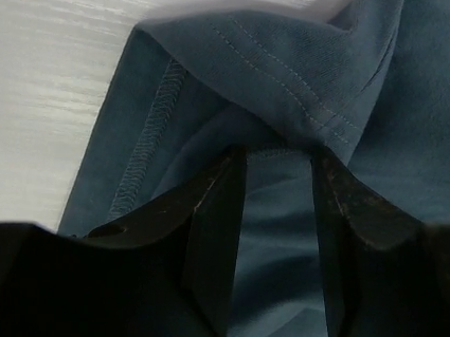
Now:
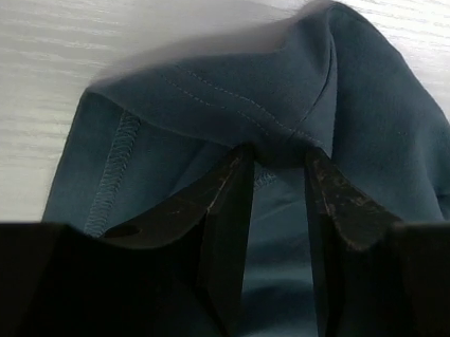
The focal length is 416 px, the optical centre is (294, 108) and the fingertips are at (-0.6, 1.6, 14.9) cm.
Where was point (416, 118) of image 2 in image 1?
out of view
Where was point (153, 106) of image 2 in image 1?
[200, 58]
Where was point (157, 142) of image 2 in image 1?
[203, 94]
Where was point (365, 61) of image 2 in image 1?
[430, 22]
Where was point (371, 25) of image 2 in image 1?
out of view
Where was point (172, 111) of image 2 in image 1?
[218, 69]
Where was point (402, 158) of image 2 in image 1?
out of view
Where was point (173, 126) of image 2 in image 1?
[217, 85]
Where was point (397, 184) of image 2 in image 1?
out of view
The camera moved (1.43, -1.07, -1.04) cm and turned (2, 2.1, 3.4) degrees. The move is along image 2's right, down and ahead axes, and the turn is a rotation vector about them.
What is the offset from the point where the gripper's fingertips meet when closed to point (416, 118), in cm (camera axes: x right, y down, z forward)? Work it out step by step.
In image 1: out of view, so can't triangulate
Estimated depth ≈ 15.4 cm
Right of the camera = (x − centre x) × depth / focal length = (416 − 294) × 15.4 / 416 = 4.5 cm
Down from the camera = (y − centre y) × depth / focal length = (118 − 108) × 15.4 / 416 = 0.4 cm
From the fingertips = (right, down, depth) − fingertips = (4.5, 0.4, 15.4) − (-0.6, 1.6, 14.9) = (5.1, -1.2, 0.5) cm
Between the fingers? no
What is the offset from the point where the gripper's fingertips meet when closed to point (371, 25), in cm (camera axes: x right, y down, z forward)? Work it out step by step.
In image 1: out of view, so can't triangulate
Estimated depth ≈ 15.3 cm
Right of the camera = (x − centre x) × depth / focal length = (371 − 294) × 15.3 / 416 = 2.8 cm
Down from the camera = (y − centre y) × depth / focal length = (25 − 108) × 15.3 / 416 = -3.1 cm
From the fingertips = (right, down, depth) − fingertips = (2.8, -3.1, 15.3) − (-0.6, 1.6, 14.9) = (3.4, -4.7, 0.4) cm
Between the fingers? no
